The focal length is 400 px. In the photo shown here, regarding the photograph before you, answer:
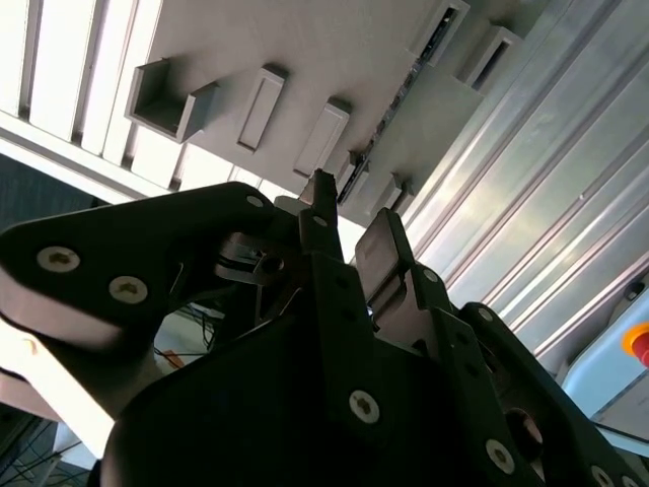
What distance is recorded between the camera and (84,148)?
30.8 centimetres

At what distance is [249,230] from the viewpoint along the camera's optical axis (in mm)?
109

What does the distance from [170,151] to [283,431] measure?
0.28 metres

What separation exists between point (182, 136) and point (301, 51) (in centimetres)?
9.2

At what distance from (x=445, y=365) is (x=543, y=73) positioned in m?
0.24

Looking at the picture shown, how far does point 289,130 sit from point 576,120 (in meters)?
0.20

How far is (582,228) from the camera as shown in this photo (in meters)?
0.31

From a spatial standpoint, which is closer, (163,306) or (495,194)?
(163,306)

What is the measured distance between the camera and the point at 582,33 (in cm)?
24.4

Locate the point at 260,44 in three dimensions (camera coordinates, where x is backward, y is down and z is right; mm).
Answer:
(-253, -124, -40)

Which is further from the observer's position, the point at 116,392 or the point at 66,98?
the point at 66,98

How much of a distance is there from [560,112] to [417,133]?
0.315 ft

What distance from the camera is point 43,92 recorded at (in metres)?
0.29

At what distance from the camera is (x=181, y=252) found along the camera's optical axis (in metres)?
0.09

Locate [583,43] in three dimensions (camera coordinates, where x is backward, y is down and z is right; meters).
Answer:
(-0.246, -0.122, 0.161)

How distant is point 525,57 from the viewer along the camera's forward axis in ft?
0.83

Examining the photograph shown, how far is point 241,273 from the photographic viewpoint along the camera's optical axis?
108 mm

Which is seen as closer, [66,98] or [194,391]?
[194,391]

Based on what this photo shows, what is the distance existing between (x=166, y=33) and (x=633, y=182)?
0.34 meters

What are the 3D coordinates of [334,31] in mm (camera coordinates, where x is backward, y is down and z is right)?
(-246, -128, 7)

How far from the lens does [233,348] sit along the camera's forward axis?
7.4cm

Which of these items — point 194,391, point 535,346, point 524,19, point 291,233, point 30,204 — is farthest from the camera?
point 30,204

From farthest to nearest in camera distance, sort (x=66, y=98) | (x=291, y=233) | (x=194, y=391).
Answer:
(x=66, y=98), (x=291, y=233), (x=194, y=391)
